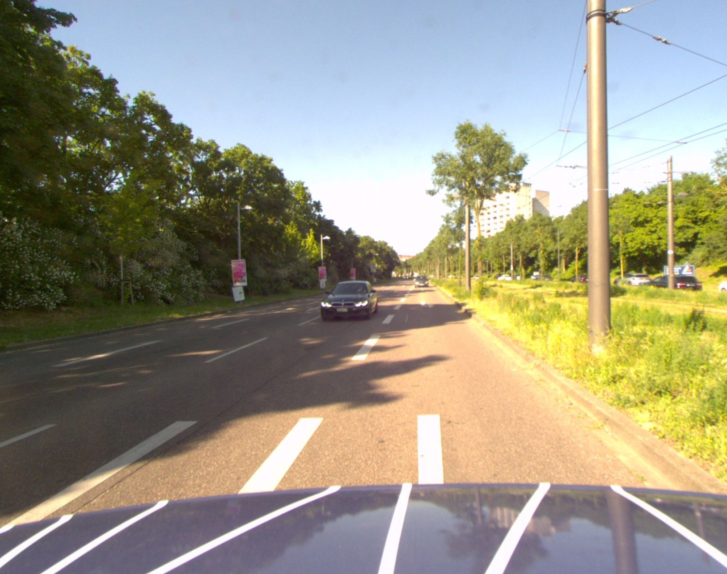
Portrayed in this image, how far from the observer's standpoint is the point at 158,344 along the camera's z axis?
39.5ft

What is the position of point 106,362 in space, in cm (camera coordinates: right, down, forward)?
(-550, 165, 958)

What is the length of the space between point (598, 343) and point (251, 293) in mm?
29338

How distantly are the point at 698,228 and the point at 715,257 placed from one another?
410 centimetres

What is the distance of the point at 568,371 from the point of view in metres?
5.72

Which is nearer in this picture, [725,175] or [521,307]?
[521,307]

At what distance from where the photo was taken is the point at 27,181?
1230 centimetres

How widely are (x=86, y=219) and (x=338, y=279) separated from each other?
4774cm

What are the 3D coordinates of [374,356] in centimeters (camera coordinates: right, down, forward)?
(30, 148, 874)

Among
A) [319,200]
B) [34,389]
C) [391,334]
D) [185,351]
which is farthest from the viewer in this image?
[319,200]

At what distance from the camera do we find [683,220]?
4186 cm

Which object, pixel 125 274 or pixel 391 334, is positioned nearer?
pixel 391 334

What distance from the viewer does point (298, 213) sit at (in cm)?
5799

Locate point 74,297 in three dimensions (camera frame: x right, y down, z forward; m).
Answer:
(-11.51, 0.43, 17.96)

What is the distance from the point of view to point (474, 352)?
27.8 feet

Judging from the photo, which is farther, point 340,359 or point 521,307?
point 521,307

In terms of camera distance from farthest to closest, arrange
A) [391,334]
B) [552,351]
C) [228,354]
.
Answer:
1. [391,334]
2. [228,354]
3. [552,351]

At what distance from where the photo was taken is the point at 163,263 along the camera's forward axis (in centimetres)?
2495

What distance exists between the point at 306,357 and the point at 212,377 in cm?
198

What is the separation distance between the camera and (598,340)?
5.83m

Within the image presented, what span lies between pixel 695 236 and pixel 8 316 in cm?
5649

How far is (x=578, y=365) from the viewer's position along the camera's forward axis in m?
5.69

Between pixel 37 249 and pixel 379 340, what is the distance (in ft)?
49.5
